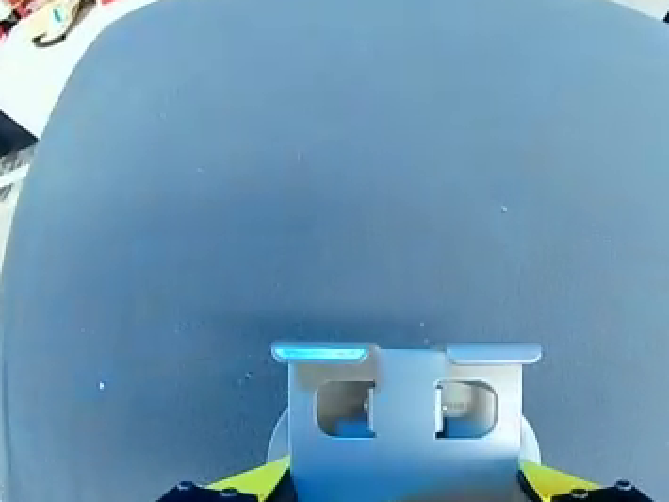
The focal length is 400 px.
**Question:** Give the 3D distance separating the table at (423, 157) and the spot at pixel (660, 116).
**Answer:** 135 millimetres

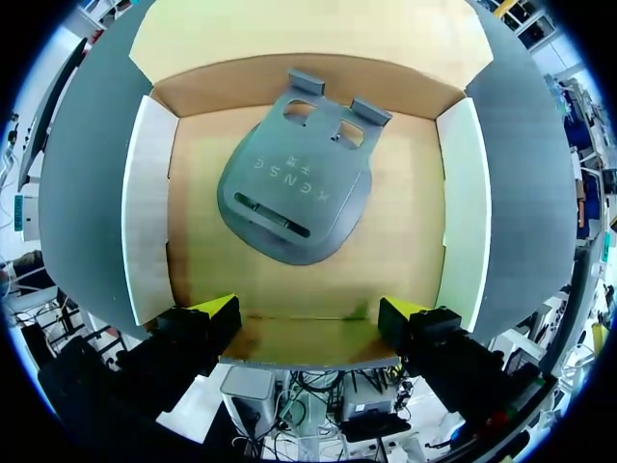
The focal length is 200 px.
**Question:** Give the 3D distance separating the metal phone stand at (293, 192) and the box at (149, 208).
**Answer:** 91 millimetres

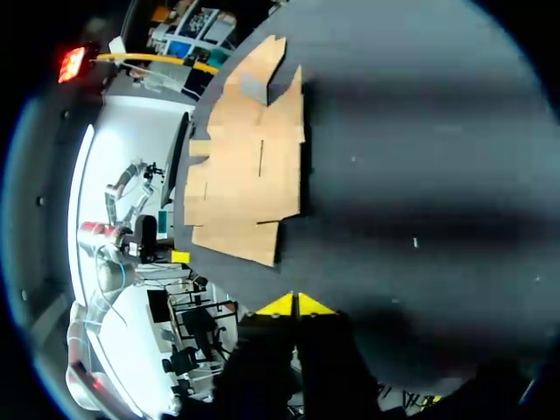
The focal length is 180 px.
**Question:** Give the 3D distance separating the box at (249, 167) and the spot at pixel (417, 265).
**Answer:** 192 millimetres

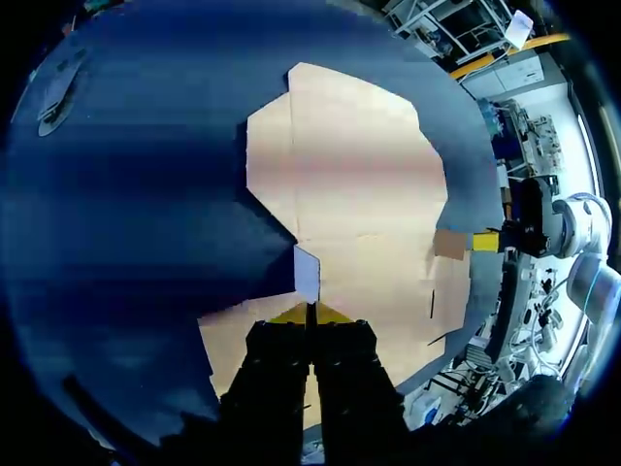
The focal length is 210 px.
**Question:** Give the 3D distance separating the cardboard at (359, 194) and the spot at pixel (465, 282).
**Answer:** 235 millimetres

